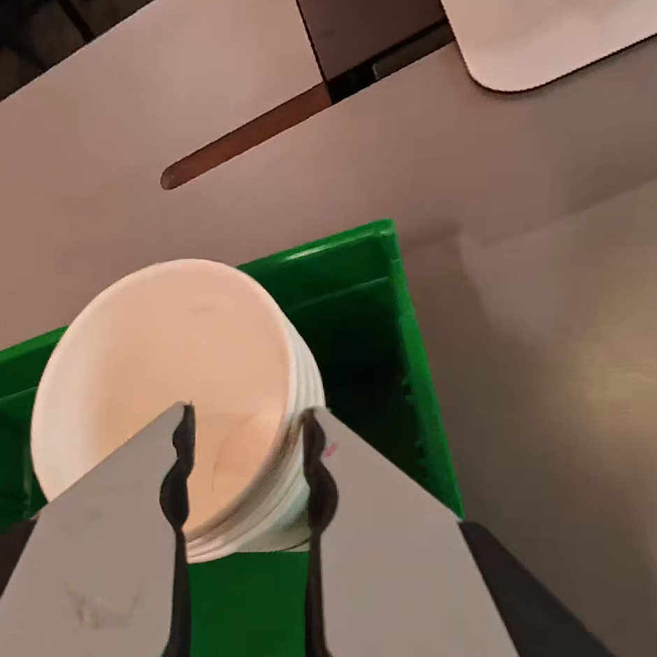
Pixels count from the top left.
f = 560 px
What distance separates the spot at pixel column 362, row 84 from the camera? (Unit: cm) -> The spot at pixel column 362, row 84 sits about 39.0 cm away.
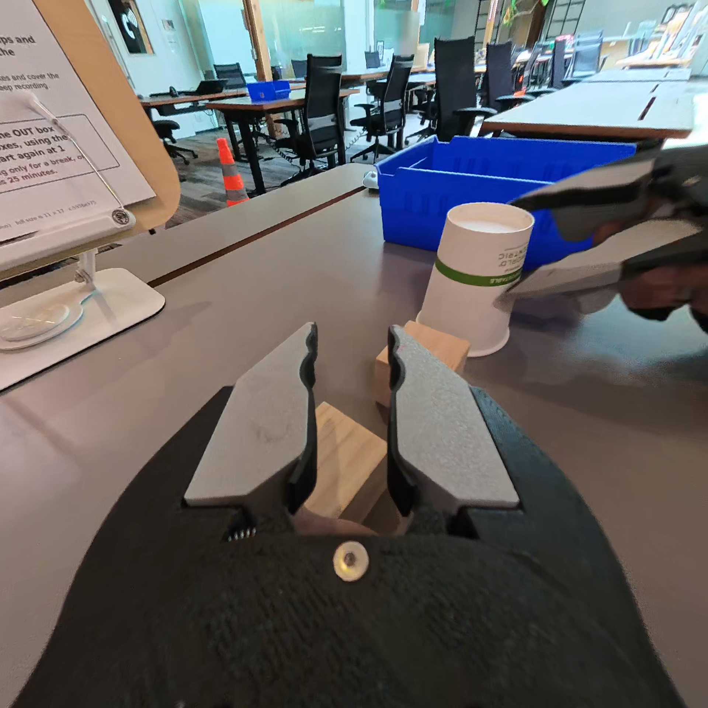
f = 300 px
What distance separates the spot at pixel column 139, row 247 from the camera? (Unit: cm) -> The spot at pixel column 139, row 247 sits about 47.7 cm away.
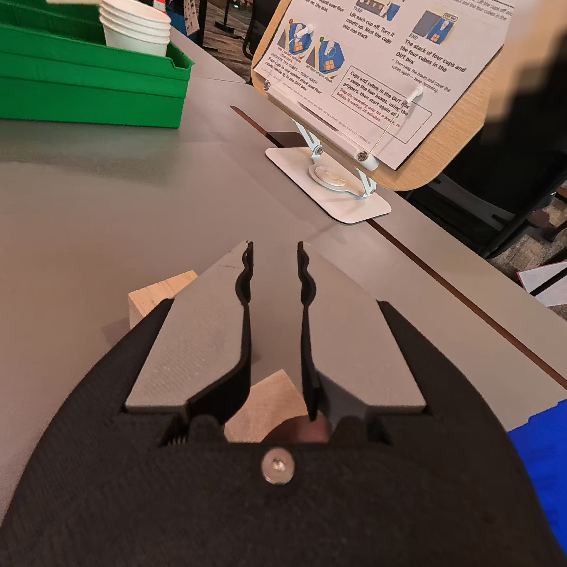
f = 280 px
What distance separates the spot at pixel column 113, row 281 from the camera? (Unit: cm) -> The spot at pixel column 113, row 281 sits about 24.9 cm away.
